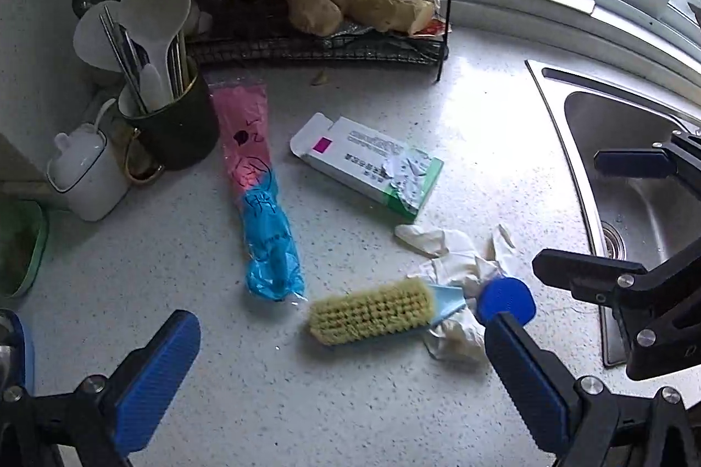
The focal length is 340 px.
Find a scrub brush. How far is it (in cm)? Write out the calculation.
Pixel: (409, 305)
Opposite edges: (381, 286), (390, 333)
Size in pixels = √((390 - 381)² + (333 - 286)²) = 48 px
Actual size ≈ 3.4 cm
Distance from the camera = focal length · actual size / size in pixels = 340 · 3.4 / 48 = 24.1 cm
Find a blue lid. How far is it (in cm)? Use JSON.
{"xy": [504, 295], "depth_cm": 23.4}
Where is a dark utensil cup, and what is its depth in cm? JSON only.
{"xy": [180, 133], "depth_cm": 28.9}
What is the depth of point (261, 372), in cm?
23.7
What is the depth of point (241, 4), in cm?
33.6
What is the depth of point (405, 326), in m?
0.227
